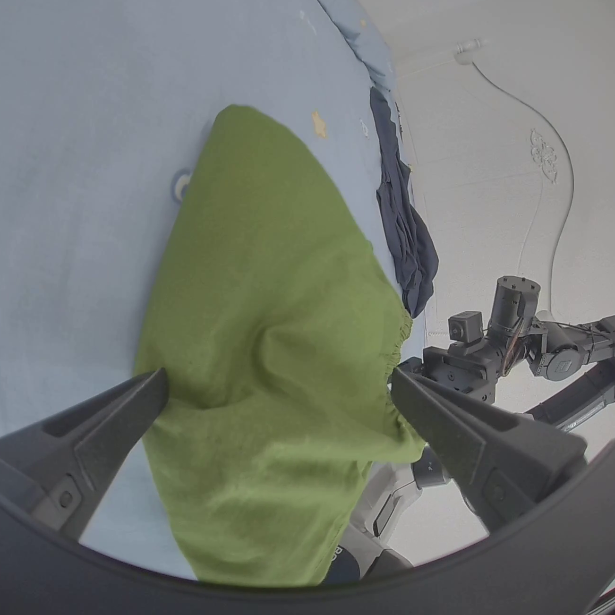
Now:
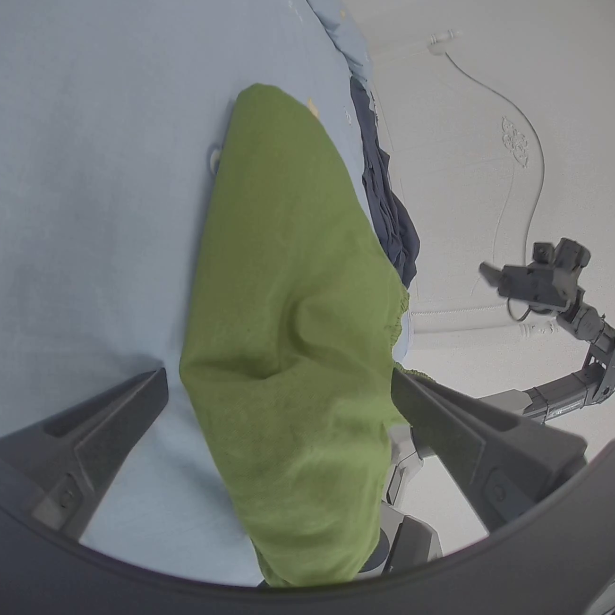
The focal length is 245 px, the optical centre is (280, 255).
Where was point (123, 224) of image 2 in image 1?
[78, 253]
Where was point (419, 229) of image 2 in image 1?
[439, 247]
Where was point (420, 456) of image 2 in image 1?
[418, 486]
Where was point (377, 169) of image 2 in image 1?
[395, 183]
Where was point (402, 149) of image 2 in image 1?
[427, 161]
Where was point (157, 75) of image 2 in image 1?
[126, 104]
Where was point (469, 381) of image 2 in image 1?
hidden
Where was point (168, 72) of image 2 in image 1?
[139, 98]
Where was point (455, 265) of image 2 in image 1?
[477, 285]
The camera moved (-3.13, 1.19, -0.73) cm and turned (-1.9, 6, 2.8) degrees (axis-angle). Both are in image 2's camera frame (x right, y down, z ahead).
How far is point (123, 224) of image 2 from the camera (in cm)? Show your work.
Match in image 1: (78, 253)
Lens distortion: too large to triangulate
Depth by eye: about 7.9 cm
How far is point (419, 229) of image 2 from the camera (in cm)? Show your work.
Match in image 1: (439, 247)
Lens distortion: too large to triangulate
Depth by eye: about 85.8 cm
